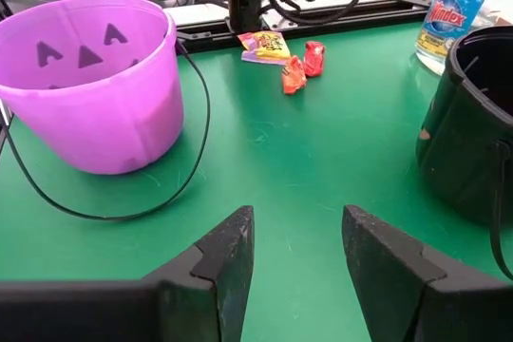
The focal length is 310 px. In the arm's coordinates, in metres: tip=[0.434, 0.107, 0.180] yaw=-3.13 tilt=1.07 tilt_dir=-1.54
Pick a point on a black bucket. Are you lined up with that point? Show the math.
Black bucket: at (494, 151)
Where the gripper would land, going straight down: (289, 340)
Offset right in the picture ~ 0.158 m
Offset up in the picture ~ 0.106 m
Picture right, in the arm's axes = (cos(yaw), sin(yaw)) = (cos(-3.13), sin(-3.13)) = (-1.000, -0.012)
Picture up, in the arm's axes = (-sin(yaw), cos(yaw)) = (0.012, -1.000)
Move = offset right * picture right + offset up * picture up = 0.158 * (-1.000, -0.012) + 0.106 * (0.012, -1.000) = (-0.157, -0.108) m
Goal = tip + move = (0.434, 0.107) + (-0.157, -0.108) = (0.277, -0.001) m
Distance to move = sqrt((-0.157)**2 + (-0.108)**2) = 0.191 m
Lined up (within 0.02 m)? 0.191 >= 0.02, so no
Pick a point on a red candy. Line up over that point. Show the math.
Red candy: at (314, 47)
Where the gripper would land, going straight down: (289, 340)
Offset right in the picture ~ 0.056 m
Offset up in the picture ~ 0.408 m
Picture right, in the arm's axes = (cos(yaw), sin(yaw)) = (cos(-3.13), sin(-3.13)) = (-1.000, -0.012)
Picture up, in the arm's axes = (-sin(yaw), cos(yaw)) = (0.012, -1.000)
Move = offset right * picture right + offset up * picture up = 0.056 * (-1.000, -0.012) + 0.408 * (0.012, -1.000) = (-0.051, -0.409) m
Goal = tip + move = (0.434, 0.107) + (-0.051, -0.409) = (0.383, -0.302) m
Distance to move = sqrt((-0.051)**2 + (-0.409)**2) = 0.412 m
Lined up before moving (within 0.02 m)? 0.412 >= 0.02, so no
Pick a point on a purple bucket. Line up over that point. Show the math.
Purple bucket: at (74, 60)
Where the gripper would land, going straight down: (289, 340)
Offset right in the picture ~ -0.245 m
Offset up in the picture ~ 0.276 m
Picture right, in the arm's axes = (cos(yaw), sin(yaw)) = (cos(-3.13), sin(-3.13)) = (-1.000, -0.012)
Picture up, in the arm's axes = (-sin(yaw), cos(yaw)) = (0.012, -1.000)
Move = offset right * picture right + offset up * picture up = -0.245 * (-1.000, -0.012) + 0.276 * (0.012, -1.000) = (0.248, -0.273) m
Goal = tip + move = (0.434, 0.107) + (0.248, -0.273) = (0.682, -0.166) m
Distance to move = sqrt(0.248**2 + (-0.273)**2) = 0.369 m
Lined up before moving (within 0.02 m)? 0.369 >= 0.02, so no
